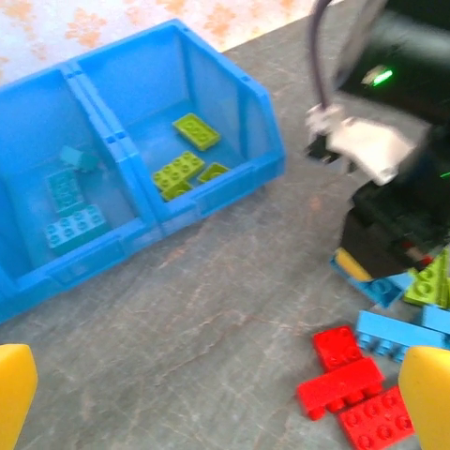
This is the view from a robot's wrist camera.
How far ahead, along the approach direction, is the long blue brick seen at <382, 335> from the gripper fingers? Round it. 16 centimeters.
to reach the long blue brick seen at <382, 335> do the jaws go right? Yes or no? Yes.
